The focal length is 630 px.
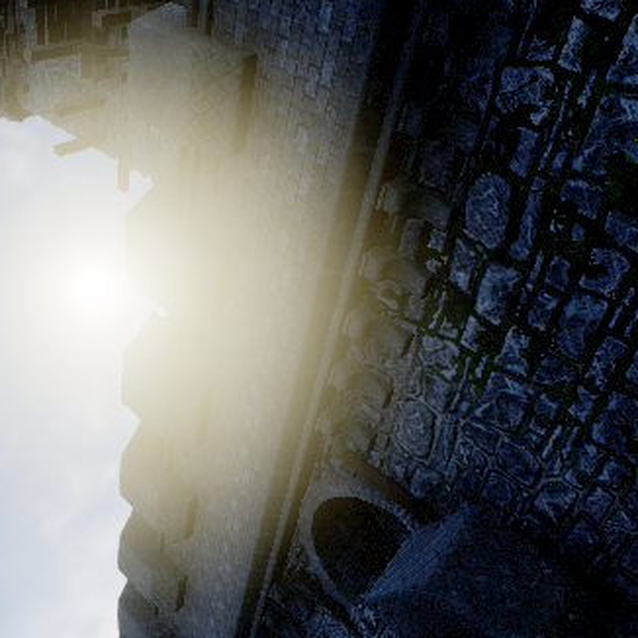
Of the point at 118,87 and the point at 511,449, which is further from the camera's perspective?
the point at 118,87

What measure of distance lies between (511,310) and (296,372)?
3.28 meters

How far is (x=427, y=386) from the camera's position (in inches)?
350

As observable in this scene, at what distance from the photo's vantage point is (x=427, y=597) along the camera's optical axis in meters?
7.72

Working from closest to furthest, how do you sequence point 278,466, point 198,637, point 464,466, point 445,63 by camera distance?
point 445,63, point 464,466, point 278,466, point 198,637

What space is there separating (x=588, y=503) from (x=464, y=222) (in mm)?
3694

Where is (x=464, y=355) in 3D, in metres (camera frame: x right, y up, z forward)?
(1.77, -0.40, 8.29)

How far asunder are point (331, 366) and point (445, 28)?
16.0 feet

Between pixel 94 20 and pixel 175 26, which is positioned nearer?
pixel 175 26

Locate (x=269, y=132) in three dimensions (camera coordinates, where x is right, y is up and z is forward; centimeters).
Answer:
(-65, 241, 777)

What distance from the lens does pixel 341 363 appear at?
938 centimetres

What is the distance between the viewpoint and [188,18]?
7.65m

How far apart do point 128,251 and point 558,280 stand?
6.31 m

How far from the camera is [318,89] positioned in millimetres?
7075

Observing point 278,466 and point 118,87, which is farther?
point 118,87

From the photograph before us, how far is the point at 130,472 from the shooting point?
13.3 meters

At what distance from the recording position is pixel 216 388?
11.0 metres

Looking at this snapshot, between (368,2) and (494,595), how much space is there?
258 inches

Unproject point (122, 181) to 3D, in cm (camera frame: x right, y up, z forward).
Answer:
(-643, 451, 1937)

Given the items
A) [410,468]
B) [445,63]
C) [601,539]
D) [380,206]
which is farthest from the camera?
[410,468]

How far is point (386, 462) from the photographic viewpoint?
10.0m

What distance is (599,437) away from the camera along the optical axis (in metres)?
7.78

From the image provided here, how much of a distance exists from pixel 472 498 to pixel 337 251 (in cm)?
393
